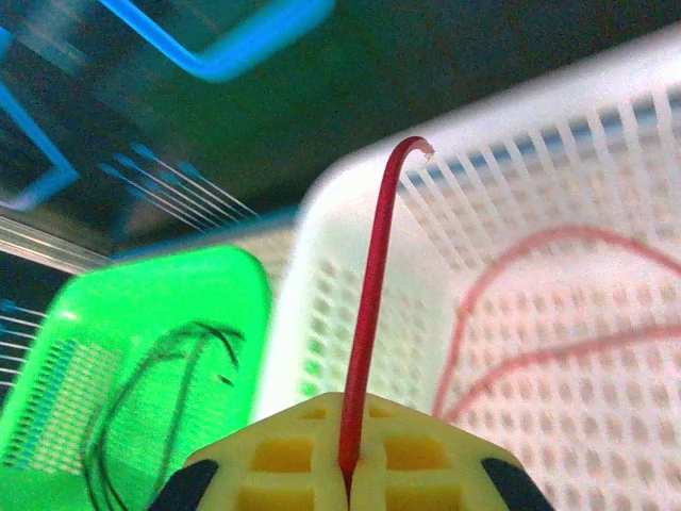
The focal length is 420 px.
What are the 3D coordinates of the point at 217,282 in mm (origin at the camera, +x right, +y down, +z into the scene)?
(-91, 17, 305)

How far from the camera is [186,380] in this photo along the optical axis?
0.41 metres

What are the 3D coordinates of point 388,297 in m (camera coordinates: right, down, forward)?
(0.026, 0.021, 0.233)

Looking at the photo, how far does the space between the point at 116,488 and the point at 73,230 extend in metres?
0.40

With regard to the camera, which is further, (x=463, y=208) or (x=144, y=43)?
(x=144, y=43)

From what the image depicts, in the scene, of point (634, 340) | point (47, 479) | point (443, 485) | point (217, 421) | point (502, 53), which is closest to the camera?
point (443, 485)

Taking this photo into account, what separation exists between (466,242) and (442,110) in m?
0.10

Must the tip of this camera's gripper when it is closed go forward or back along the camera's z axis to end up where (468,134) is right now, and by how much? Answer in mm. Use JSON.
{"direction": "forward", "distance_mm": 88}

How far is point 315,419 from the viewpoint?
0.251ft

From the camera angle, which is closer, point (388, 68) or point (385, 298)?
point (385, 298)

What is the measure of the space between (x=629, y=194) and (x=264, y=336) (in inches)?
7.53

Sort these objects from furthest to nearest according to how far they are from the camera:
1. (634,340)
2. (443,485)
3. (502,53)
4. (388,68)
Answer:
(388,68) > (502,53) > (634,340) > (443,485)

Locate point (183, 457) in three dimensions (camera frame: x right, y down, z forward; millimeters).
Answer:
(-140, 175, 366)

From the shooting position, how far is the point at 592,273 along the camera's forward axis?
21.4 cm

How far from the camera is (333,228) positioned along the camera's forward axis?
8.69 inches

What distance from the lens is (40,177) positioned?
47.7 centimetres

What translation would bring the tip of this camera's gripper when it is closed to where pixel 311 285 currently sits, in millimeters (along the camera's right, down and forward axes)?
(-17, -21, 118)

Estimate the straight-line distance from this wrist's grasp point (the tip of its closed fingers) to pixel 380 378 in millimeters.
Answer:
131

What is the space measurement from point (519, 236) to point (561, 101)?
0.09 m

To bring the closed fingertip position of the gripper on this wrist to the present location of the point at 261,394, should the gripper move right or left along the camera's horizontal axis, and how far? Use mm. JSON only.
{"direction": "left", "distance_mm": 39}

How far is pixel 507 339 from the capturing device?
23.0 centimetres

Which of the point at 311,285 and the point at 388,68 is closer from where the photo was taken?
the point at 311,285

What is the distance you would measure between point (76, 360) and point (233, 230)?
8.92 inches

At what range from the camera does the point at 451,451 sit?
65 mm

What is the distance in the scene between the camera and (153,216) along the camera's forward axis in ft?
1.72

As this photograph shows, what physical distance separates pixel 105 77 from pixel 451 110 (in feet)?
0.83

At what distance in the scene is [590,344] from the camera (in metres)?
0.20
